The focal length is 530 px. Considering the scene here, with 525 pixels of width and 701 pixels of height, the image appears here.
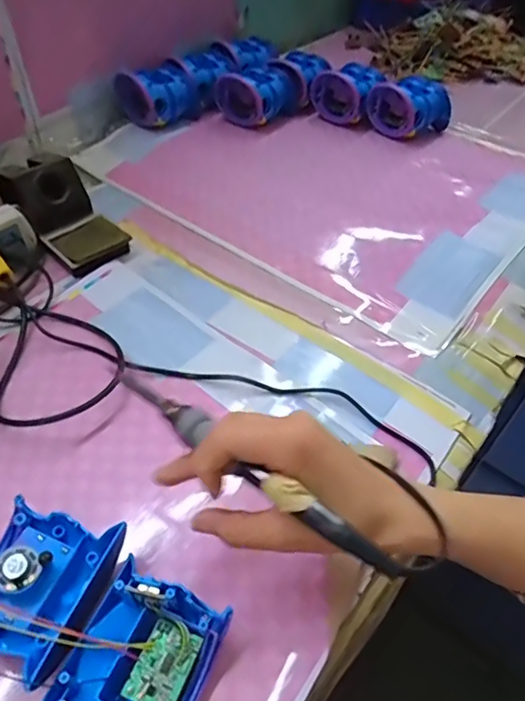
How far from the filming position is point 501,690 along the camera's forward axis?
85.4 cm

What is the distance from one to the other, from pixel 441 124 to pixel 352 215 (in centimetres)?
25.1

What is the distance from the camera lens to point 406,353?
19.43 inches

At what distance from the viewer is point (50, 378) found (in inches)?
18.29

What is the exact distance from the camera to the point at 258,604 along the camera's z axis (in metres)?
0.343

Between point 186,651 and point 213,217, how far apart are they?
0.464m

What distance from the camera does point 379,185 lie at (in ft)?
2.161

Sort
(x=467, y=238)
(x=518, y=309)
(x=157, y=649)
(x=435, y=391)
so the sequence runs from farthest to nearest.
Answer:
(x=467, y=238) > (x=518, y=309) > (x=435, y=391) > (x=157, y=649)

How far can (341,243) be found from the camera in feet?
1.927

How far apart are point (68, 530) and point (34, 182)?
0.373m

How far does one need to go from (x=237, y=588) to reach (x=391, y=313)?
297 mm

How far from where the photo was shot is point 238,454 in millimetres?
275

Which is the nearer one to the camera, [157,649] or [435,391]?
[157,649]

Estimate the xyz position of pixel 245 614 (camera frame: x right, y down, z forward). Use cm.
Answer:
(-1.1, 16.8, 34.0)

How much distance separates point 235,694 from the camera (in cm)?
31.2

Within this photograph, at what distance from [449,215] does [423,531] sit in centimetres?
43.0

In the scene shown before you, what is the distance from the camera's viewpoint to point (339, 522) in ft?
0.849

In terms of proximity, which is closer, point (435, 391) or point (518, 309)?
point (435, 391)

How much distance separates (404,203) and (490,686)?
77.8 centimetres

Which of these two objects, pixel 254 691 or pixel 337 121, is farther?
pixel 337 121

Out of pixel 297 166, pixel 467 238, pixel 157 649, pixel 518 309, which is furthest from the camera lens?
pixel 297 166

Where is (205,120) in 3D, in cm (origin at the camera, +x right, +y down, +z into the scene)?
(-8.1, -33.1, 76.6)

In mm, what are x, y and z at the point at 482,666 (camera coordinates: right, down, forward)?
(357, 512, 863)
